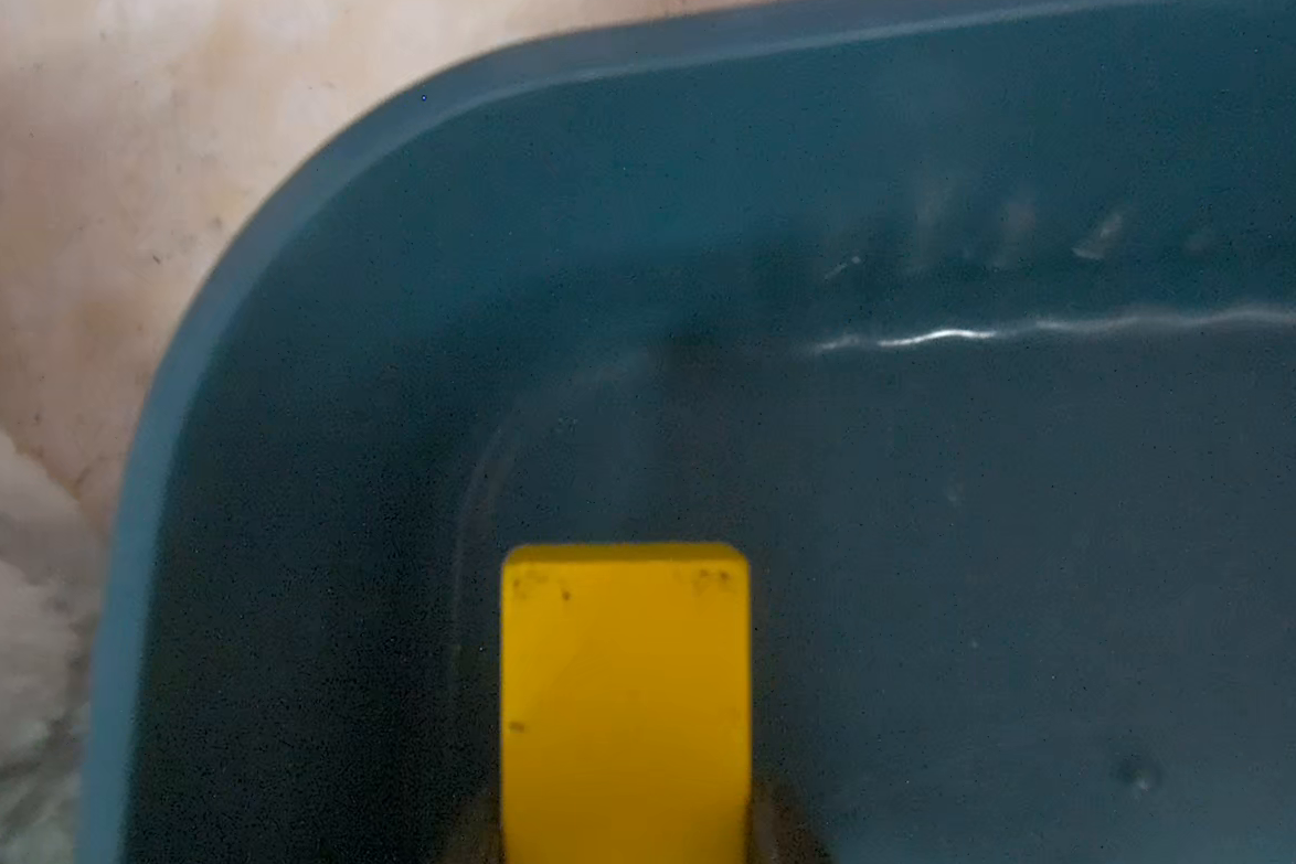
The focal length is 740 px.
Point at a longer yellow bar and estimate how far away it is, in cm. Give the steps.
Pixel: (623, 619)
Edges: (502, 820), (746, 820)
Size in pixels = 746 − 502 = 244 px
Physical size ≈ 2.7 cm
Distance from the camera = focal length × physical size / size in pixels = 740 × 2.7 / 244 = 8.2 cm
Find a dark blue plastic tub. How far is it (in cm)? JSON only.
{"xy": [1115, 302], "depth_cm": 11.9}
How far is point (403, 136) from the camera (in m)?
0.079
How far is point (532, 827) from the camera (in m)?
0.083
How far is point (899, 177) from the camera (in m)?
0.093
